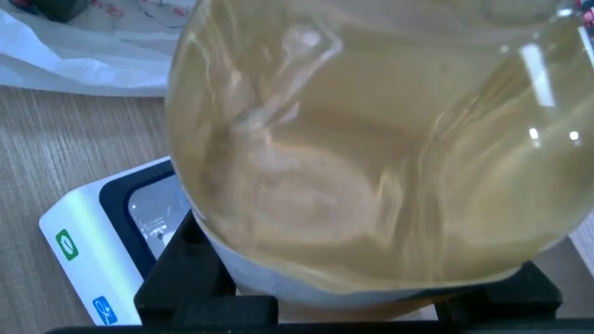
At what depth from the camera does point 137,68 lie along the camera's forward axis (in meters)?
0.25

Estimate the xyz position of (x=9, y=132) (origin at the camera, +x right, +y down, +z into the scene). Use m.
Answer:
(-0.195, -0.022, 0.202)

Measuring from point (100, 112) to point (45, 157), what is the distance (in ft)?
0.20

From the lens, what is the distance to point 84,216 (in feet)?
0.55

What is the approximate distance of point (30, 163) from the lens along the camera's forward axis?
0.20 meters

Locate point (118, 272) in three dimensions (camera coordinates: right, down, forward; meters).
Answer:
(-0.101, 0.060, 0.169)

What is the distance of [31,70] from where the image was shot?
0.20m

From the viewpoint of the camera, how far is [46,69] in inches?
7.77

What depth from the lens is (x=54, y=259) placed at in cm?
19.1

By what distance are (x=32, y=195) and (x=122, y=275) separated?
0.09m

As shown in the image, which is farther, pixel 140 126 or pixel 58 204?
pixel 140 126

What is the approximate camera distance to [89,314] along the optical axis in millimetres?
186

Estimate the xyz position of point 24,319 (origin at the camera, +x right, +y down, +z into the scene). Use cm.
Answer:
(-15.6, 8.8, 17.1)

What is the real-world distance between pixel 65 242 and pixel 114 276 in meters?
0.04

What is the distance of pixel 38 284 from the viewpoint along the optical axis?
0.594 feet

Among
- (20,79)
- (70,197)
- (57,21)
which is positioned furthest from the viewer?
(57,21)

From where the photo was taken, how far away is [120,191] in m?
0.18

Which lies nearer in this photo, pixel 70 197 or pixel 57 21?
pixel 70 197

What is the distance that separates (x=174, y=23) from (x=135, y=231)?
0.927 feet

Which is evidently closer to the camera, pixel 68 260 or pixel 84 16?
pixel 68 260

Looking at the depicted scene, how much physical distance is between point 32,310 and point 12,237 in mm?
45

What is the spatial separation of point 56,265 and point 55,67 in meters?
0.13

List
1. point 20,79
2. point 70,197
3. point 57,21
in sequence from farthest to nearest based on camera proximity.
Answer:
1. point 57,21
2. point 20,79
3. point 70,197
